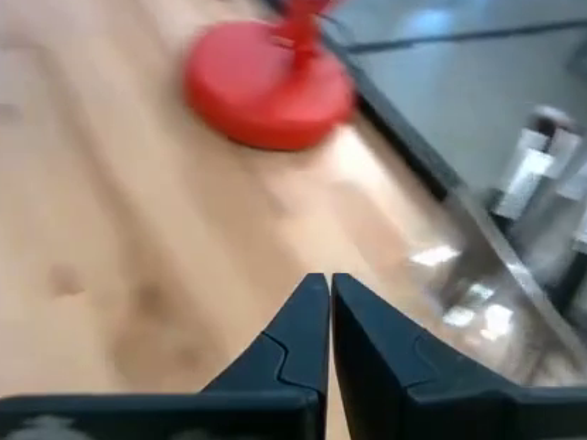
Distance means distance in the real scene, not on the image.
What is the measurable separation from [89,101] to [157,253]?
139 mm

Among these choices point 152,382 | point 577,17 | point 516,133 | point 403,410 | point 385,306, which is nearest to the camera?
point 403,410

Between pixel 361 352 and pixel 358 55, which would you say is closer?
pixel 361 352

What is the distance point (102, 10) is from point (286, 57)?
0.175m

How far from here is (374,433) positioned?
0.243ft

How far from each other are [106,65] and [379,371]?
0.375 meters

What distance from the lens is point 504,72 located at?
2347 mm

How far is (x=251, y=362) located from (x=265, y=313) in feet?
0.709

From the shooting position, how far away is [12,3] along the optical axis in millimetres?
384

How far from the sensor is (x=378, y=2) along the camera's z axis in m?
2.555

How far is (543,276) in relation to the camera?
26.0 centimetres

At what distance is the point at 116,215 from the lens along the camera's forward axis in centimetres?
29.4

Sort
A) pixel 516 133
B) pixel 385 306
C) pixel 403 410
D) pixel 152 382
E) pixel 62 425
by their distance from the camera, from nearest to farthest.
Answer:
pixel 62 425 < pixel 403 410 < pixel 385 306 < pixel 152 382 < pixel 516 133

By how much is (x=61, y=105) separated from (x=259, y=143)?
0.147m

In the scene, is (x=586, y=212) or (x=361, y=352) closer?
(x=361, y=352)

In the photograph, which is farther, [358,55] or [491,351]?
[358,55]

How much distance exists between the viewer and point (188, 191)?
320 mm

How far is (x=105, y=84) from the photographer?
358mm

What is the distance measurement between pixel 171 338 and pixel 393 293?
14.4cm

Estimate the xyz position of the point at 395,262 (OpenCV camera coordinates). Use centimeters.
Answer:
(7.2, 3.0, 32.5)

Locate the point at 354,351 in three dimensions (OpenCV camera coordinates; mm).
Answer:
(11, 23, 82)

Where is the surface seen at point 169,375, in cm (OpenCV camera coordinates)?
(-6.5, 8.2, 24.2)

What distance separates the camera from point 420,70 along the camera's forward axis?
2.168m
